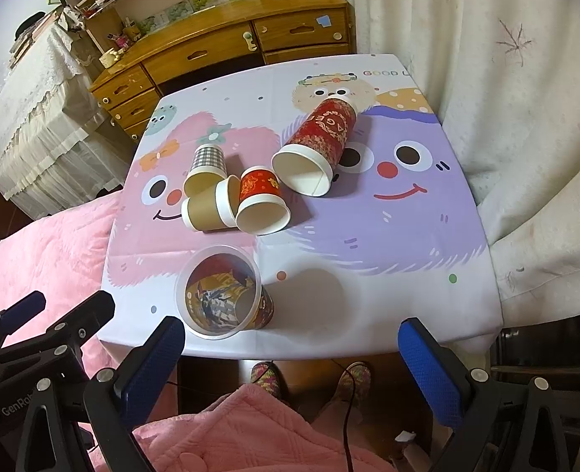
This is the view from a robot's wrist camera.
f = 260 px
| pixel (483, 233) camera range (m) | 0.317 |
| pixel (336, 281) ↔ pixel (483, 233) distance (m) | 0.249 |
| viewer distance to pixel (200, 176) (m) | 0.392 |
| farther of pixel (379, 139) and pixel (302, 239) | pixel (379, 139) |
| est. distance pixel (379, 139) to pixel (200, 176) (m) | 0.325 |
